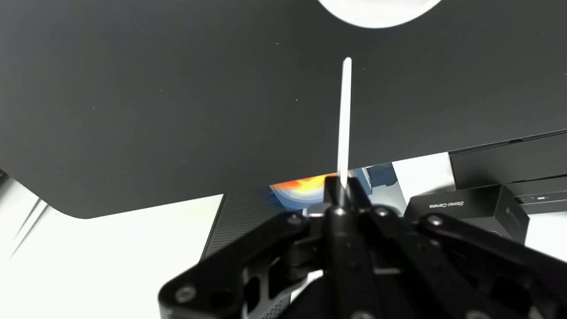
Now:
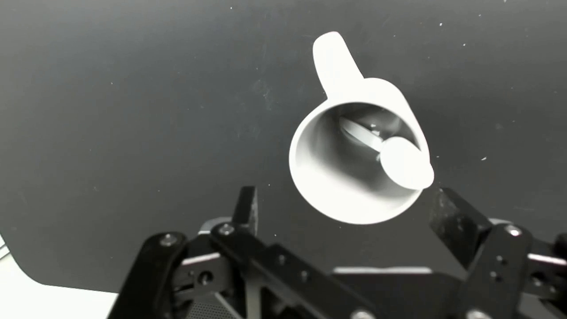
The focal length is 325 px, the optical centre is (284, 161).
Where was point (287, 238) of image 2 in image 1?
[309, 100]
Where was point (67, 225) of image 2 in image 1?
[83, 156]
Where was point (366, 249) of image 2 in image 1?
[394, 85]
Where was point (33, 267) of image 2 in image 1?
[66, 205]
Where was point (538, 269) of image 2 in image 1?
on the gripper
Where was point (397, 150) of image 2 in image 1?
out of view
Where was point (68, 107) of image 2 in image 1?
[21, 22]
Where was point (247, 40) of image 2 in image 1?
out of view
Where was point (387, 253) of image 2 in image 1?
[418, 82]
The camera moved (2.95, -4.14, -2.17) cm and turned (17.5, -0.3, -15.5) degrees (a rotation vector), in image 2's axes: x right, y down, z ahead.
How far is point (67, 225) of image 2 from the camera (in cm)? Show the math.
In image 1: (83, 156)
Lens distortion: small
Without the rotation = (83, 156) rotated by (-17.5, 0.3, 15.5) degrees = (77, 201)
Shift in y = 201 - 225 = -24 px
Pixels from centre = 201 - 161 = 40 px
Depth = (focal length · move down - pixels from centre · move ahead) / shift = (325 · (-4.14) - 40 · (-2.17)) / (-24) = (-1345.5 - (-86.8)) / (-24) = -1258.7 / (-24) = 52.4 cm
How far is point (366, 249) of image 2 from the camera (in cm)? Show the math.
In image 1: (394, 85)
Lens distortion: small
Without the rotation = (394, 85) rotated by (-17.5, 0.3, 15.5) degrees = (398, 216)
Shift in y = 216 - 249 = -33 px
Pixels from centre = 216 - 161 = 55 px
Depth = (focal length · move down - pixels from centre · move ahead) / shift = (325 · (-4.14) - 55 · (-2.17)) / (-33) = (-1345.5 - (-119.35)) / (-33) = -1226.15 / (-33) = 37.2 cm
